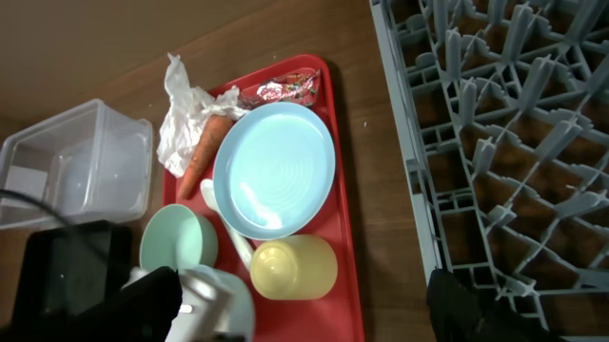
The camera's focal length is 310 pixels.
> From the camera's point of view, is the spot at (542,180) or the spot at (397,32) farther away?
The spot at (397,32).
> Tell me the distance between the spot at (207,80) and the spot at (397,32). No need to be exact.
0.32 meters.
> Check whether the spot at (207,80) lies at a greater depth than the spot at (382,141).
Yes.
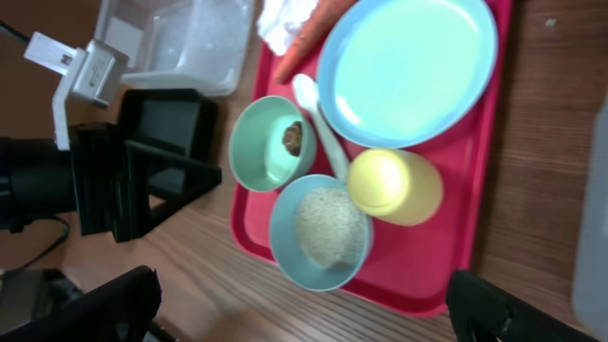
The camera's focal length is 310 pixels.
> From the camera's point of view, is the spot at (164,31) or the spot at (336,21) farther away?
The spot at (164,31).
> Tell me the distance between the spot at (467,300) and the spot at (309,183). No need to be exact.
0.26 meters.
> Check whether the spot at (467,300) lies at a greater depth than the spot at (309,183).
No.
